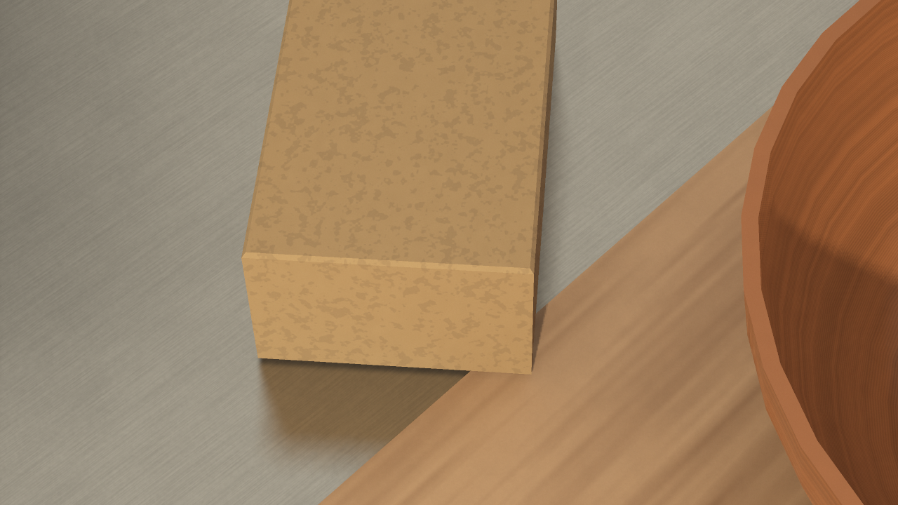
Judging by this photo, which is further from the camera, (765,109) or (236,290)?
(765,109)

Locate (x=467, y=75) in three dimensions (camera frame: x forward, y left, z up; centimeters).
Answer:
(41.3, -0.4, 3.6)

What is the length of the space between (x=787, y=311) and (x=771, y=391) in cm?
4.4

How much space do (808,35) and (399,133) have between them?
0.381ft

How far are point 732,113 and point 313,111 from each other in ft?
0.334

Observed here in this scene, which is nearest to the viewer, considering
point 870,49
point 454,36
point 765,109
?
point 870,49

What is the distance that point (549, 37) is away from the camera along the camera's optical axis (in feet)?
1.376

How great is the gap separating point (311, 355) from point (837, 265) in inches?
4.23

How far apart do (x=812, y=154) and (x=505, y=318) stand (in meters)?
0.067

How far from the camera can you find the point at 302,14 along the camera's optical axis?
0.424 m

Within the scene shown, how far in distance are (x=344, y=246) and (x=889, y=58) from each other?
11.4cm

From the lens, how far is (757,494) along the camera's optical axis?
392 mm

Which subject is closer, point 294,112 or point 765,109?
point 294,112

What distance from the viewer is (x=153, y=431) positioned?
1.324 ft

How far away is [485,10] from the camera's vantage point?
0.424 metres

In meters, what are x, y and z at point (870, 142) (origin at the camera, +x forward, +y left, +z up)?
(0.399, -0.084, 0.022)

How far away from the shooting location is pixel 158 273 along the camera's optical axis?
0.428 m

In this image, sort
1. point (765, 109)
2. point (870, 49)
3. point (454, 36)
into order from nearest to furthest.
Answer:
point (870, 49)
point (454, 36)
point (765, 109)

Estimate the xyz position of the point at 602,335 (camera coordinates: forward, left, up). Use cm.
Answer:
(41.6, -3.2, -1.7)

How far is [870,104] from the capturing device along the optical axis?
396 millimetres

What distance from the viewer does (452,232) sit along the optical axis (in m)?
0.388

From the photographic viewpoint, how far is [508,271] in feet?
1.254

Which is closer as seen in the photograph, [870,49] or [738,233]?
[870,49]
